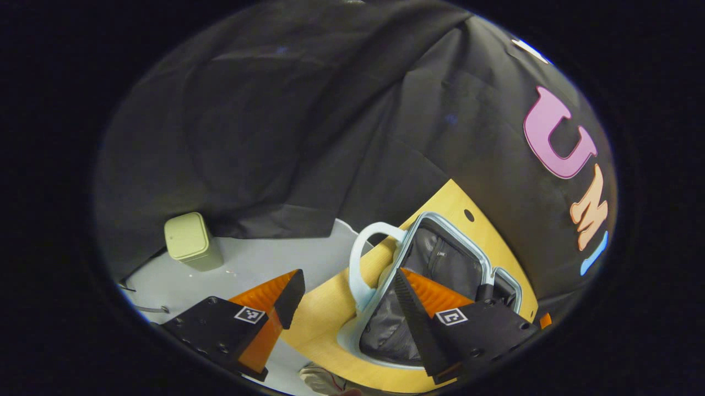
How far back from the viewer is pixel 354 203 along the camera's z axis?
0.996 m

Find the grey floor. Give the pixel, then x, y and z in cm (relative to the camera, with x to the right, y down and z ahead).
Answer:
[248, 264], at (-54.7, 37.0, 75.3)

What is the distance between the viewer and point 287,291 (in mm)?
98

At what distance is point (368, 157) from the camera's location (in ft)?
2.449

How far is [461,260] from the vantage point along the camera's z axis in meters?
0.282

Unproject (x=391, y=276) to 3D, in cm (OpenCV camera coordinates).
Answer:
(4.6, 9.8, 18.4)

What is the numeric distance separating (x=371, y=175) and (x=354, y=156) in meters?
0.177

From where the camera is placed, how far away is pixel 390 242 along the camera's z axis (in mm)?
282

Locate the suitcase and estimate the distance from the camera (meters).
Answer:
(447, 224), 0.304 meters

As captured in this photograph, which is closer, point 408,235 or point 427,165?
point 408,235

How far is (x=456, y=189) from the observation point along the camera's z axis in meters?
0.585

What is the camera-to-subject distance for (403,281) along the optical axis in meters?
0.114

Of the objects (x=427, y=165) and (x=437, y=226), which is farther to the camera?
(x=427, y=165)

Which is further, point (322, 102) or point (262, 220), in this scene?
point (262, 220)

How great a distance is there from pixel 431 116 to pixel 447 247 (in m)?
0.535

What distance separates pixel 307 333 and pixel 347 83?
0.625 metres

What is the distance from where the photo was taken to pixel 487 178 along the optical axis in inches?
20.06

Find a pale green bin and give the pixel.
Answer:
[188, 242]

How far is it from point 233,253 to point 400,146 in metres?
1.013

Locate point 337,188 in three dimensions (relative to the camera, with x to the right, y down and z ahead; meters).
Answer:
(-0.072, -0.074, 0.825)
